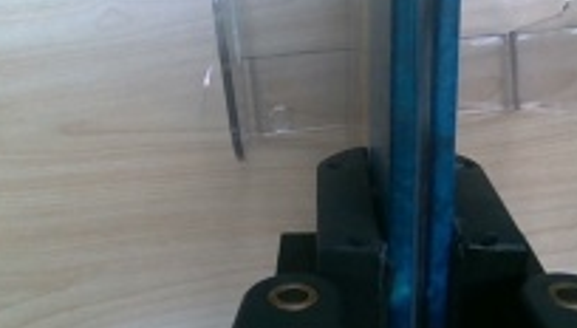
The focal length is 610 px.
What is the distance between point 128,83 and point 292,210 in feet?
0.393

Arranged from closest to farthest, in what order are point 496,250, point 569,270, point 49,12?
point 496,250 → point 49,12 → point 569,270

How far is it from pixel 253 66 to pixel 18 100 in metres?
0.133

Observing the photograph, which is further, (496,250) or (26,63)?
(26,63)

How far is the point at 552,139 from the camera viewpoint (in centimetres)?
36.9

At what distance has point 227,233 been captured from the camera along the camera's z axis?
0.370 m

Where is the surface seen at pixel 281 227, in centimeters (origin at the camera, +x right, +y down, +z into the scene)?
(-0.4, 3.9, 37.1)

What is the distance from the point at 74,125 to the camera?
360 mm

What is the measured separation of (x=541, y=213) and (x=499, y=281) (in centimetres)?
32.4

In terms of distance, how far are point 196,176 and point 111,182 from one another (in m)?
0.049

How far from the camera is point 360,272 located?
81mm

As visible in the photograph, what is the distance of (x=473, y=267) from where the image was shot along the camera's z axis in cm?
8.0

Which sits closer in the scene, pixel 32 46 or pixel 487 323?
pixel 487 323

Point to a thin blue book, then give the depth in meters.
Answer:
(417, 66), 0.081 meters

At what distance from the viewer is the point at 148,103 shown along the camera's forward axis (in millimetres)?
360

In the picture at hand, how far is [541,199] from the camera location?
0.374 m

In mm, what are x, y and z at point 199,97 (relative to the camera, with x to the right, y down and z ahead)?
(-50, -38, 360)

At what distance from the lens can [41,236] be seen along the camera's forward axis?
1.205ft
